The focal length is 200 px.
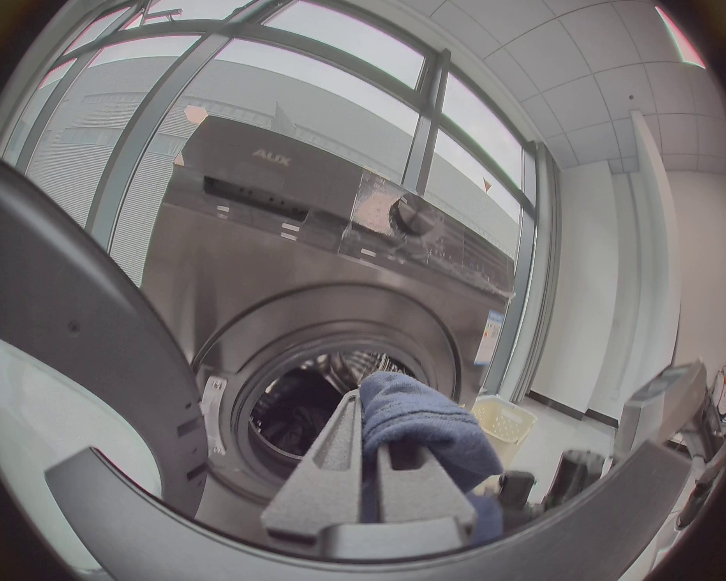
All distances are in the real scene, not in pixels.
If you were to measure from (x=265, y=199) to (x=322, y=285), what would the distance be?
0.113 metres

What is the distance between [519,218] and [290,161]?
2393 millimetres

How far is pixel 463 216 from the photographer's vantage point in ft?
4.357

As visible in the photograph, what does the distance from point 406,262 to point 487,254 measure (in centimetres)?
18.2

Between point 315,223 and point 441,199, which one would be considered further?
point 441,199

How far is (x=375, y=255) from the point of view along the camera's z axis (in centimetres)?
24.0

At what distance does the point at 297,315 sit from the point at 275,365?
0.066 meters

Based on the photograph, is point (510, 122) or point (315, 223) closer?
point (315, 223)

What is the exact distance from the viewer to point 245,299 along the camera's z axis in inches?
7.76

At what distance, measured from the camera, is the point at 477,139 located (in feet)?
4.369

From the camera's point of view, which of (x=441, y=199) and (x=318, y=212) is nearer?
(x=318, y=212)

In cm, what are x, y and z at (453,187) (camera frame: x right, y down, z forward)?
(64.4, -73.0, 126.7)

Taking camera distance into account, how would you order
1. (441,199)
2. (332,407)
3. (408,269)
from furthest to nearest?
(441,199), (332,407), (408,269)

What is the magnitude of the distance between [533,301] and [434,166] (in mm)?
1530

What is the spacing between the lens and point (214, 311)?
186 millimetres

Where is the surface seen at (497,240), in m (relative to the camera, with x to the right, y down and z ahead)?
(1.201, -0.444, 1.566)

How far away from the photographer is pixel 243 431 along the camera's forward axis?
209mm

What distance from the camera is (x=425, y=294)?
0.278 meters

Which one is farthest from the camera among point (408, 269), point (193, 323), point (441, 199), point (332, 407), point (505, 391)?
point (505, 391)

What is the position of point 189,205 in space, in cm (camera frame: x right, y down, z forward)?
(-18.2, -8.8, 16.0)

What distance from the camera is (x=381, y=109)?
1.019 m

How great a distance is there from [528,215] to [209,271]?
250.6 centimetres

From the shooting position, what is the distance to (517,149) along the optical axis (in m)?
1.626
